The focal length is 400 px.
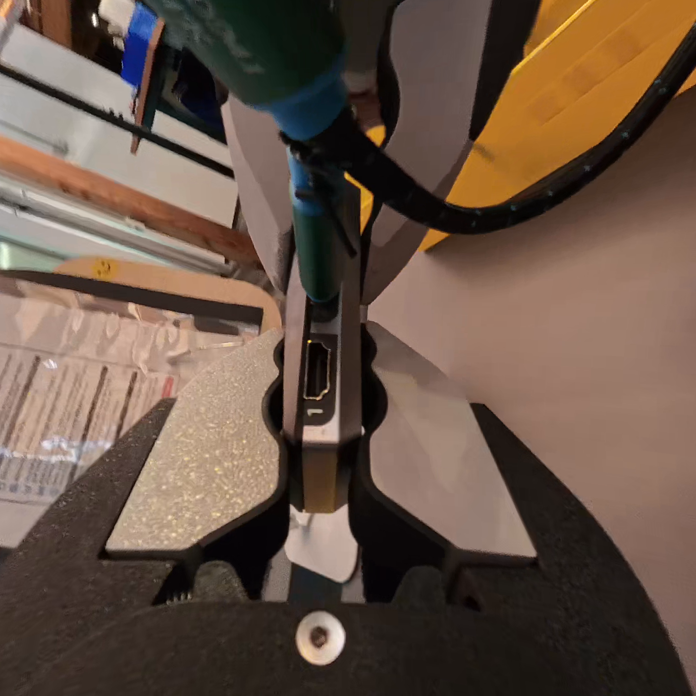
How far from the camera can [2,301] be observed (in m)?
0.345

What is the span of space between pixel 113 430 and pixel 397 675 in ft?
1.203

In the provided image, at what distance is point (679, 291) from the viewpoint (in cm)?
23.8

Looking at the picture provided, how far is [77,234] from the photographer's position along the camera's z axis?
4.040 meters

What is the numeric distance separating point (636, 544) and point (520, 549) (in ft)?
0.690

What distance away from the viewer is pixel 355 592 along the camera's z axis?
1.260 ft

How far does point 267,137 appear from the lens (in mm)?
114

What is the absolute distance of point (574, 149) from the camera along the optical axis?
1.014 ft

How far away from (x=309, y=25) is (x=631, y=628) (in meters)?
0.093

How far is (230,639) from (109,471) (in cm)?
4.1

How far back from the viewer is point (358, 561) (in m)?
0.394

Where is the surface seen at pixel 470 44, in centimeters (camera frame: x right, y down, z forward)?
(3.3, -8.3, 11.4)

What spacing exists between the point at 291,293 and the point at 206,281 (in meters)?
0.336

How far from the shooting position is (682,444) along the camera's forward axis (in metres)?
0.216

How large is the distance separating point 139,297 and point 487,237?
338mm

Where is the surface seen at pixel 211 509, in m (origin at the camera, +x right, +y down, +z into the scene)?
(-0.024, 0.028, 0.067)

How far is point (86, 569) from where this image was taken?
0.185ft

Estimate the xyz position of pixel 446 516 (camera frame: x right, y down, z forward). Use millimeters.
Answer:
(16, 29, 69)
